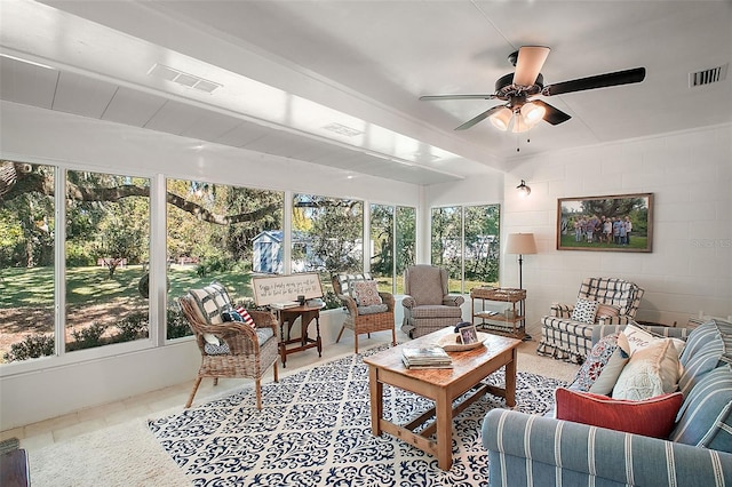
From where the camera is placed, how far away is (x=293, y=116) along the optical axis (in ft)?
9.68

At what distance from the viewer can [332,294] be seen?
507cm

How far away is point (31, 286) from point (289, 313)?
2.21m

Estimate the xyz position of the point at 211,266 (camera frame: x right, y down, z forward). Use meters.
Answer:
(-1.69, 0.26, 3.82)

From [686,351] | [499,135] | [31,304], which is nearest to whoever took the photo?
[686,351]

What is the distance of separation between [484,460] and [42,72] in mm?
3643

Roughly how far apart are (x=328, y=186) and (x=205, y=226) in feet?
5.78

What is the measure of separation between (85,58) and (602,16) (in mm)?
2966

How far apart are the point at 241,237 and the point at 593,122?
13.2 feet

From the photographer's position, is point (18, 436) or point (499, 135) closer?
point (18, 436)

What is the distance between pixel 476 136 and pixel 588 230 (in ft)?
6.45

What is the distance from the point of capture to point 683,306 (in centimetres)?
393

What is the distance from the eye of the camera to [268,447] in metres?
2.32

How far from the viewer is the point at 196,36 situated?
203cm

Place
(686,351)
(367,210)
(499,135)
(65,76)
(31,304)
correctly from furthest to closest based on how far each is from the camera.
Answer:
(367,210), (499,135), (31,304), (65,76), (686,351)

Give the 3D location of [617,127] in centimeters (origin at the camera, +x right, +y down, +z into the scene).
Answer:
(271, -126, 379)

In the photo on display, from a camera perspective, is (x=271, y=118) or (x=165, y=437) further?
(x=271, y=118)

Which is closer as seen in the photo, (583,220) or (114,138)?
(114,138)

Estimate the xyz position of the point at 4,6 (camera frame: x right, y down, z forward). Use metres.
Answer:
(-1.64, -1.07, 1.59)

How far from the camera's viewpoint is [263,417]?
2.70 metres

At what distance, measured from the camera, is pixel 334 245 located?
201 inches

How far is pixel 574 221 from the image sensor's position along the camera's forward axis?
4656mm

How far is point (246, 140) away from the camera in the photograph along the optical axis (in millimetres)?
3574
